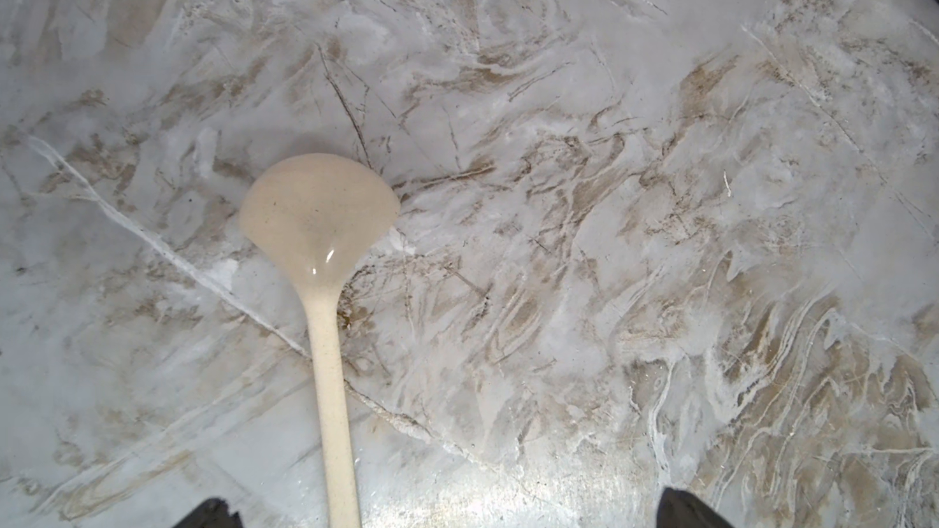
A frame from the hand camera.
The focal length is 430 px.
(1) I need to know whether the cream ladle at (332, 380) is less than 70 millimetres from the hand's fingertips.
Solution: No
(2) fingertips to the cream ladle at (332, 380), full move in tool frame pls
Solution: Left by 65 millimetres / down by 68 millimetres / forward by 125 millimetres
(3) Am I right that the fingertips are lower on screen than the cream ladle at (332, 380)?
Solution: Yes
